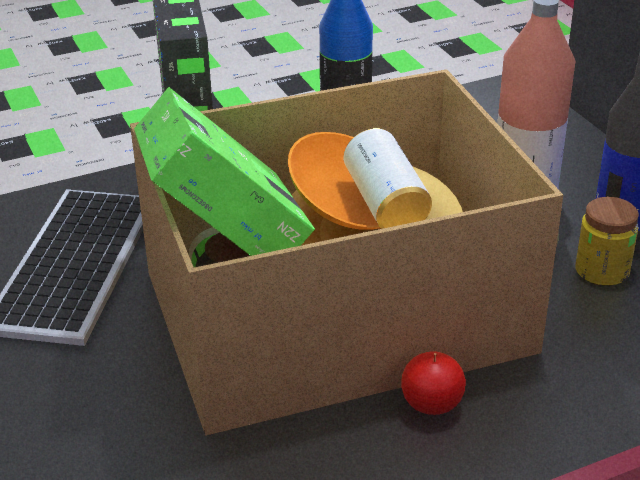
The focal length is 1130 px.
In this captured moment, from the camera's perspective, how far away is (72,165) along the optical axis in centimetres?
286.1

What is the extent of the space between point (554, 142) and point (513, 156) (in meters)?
0.188

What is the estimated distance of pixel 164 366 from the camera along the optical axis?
1294 millimetres

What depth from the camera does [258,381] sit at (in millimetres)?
1186

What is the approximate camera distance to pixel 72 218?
150.8 cm

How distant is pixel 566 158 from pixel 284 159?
1.563 feet

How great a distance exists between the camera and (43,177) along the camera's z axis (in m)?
2.817

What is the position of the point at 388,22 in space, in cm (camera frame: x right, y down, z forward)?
(21.4, -67.9, 352.0)

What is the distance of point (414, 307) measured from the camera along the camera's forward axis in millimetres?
1198

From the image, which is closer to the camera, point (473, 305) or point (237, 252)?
point (473, 305)

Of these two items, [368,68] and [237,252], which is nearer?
[237,252]

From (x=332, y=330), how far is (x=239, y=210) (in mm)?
162

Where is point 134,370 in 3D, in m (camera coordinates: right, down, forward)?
(-0.212, 0.149, 1.289)

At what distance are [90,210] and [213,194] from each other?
448 mm

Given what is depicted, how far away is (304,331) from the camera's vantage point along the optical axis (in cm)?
116.7

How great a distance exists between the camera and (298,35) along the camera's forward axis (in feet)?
11.328

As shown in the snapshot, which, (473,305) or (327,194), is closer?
(473,305)
